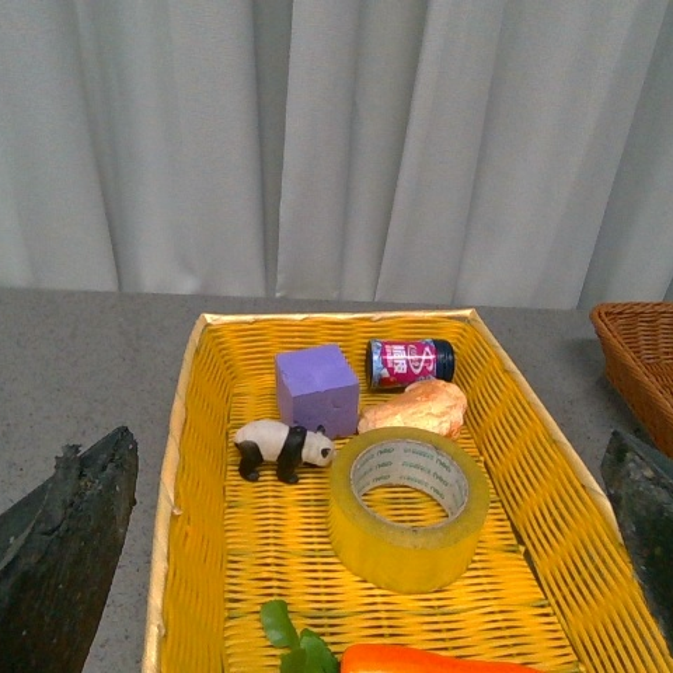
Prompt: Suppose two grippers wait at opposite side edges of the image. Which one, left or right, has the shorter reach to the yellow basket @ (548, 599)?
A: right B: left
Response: A

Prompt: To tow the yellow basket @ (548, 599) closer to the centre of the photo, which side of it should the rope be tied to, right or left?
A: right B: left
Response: B

